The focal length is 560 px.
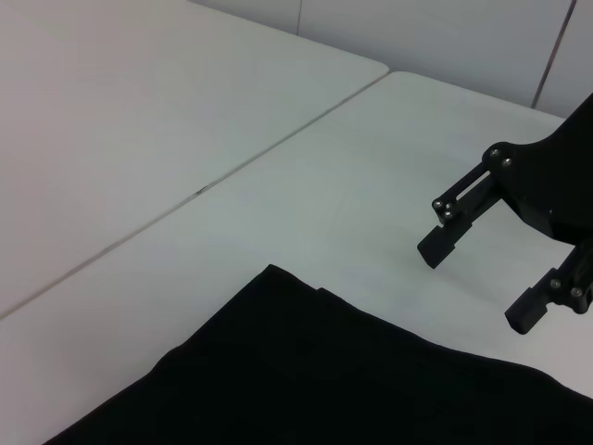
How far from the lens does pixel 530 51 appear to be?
0.75 metres

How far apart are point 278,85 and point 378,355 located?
452mm

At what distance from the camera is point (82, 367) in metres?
0.33

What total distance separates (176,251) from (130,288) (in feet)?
0.17

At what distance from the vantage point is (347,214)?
0.50 m

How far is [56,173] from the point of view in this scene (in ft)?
1.60

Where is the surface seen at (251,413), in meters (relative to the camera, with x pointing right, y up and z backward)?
(-0.021, -0.103, -0.310)

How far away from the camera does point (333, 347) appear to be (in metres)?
0.35

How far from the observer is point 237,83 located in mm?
705

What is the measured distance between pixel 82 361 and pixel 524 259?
350mm

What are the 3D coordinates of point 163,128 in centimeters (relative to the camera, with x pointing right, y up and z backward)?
(-13.0, 10.0, -58.2)

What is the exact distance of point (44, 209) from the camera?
44.5 centimetres

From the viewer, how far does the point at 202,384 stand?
32.1 cm

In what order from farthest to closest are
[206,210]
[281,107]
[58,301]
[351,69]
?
[351,69], [281,107], [206,210], [58,301]

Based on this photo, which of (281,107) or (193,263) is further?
(281,107)

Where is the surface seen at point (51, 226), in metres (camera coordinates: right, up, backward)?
(-0.180, -0.001, -0.428)

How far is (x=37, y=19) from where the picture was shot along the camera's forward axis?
2.610 feet

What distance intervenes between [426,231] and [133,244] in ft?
0.80

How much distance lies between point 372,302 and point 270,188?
0.529 feet

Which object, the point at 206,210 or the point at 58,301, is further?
the point at 206,210

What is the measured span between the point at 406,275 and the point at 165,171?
0.771 ft

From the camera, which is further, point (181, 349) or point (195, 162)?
point (195, 162)

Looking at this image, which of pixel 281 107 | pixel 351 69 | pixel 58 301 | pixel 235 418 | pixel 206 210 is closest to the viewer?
pixel 235 418
